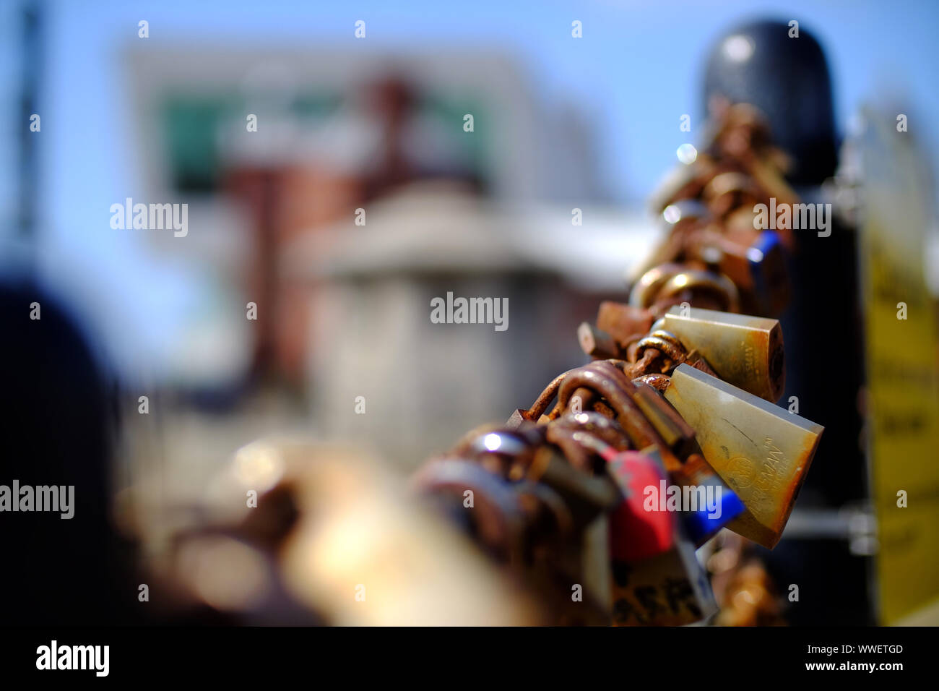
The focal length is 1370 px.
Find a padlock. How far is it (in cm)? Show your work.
Position in the image: (747, 447)
Edge pixels: (685, 365), (791, 509)
Apparent size = √((791 − 685)² + (509 − 365)²) = 179 px
True size ≈ 4.6 cm
Depth = focal length × true size / apparent size = 1370 × 4.6 / 179 = 35.2 cm
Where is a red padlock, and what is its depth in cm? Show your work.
Position in the image: (632, 513)
Edge pixels: (633, 451), (642, 559)
Apparent size = √((642 − 633)² + (559 − 451)²) = 108 px
True size ≈ 2.4 cm
Depth = focal length × true size / apparent size = 1370 × 2.4 / 108 = 30.4 cm
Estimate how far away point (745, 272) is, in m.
0.427
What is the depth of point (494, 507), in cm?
27.0
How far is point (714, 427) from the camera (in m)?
0.356
